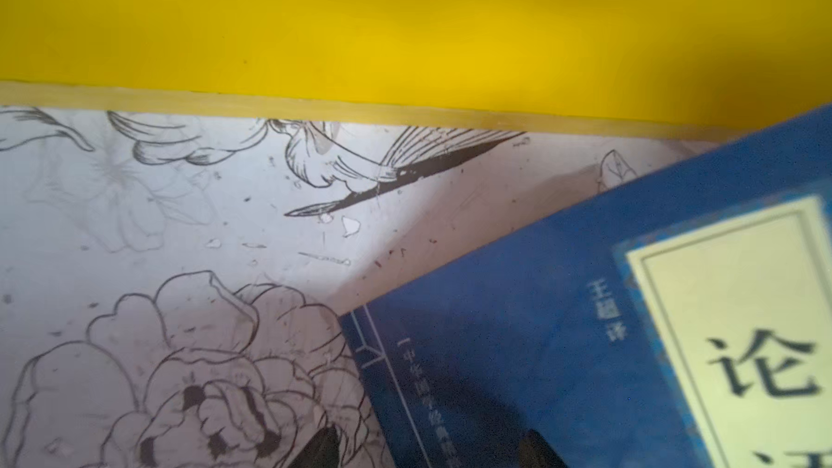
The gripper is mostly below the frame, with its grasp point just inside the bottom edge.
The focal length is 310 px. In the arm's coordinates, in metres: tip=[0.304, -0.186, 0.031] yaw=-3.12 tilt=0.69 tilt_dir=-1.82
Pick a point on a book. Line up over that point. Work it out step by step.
Book: at (669, 327)
Spot straight below the gripper: (417, 439)
Offset right in the image ~ 0.057 m
Offset up in the image ~ 0.033 m
Image right, in the arm's axes = (cos(yaw), sin(yaw)) = (cos(-3.12), sin(-3.12)) = (-1.000, -0.022)
Image up, in the arm's axes = (-sin(yaw), cos(yaw)) = (0.022, -1.000)
Move = offset right * image right + offset up * image up = 0.057 * (-1.000, -0.022) + 0.033 * (0.022, -1.000) = (-0.056, -0.034) m
New position = tip + move = (0.304, -0.186) + (-0.056, -0.034) = (0.248, -0.220) m
Length of the move = sqrt((-0.056)**2 + (-0.034)**2) = 0.066 m
Lined up before the move (within 0.02 m)? 0.066 >= 0.02, so no
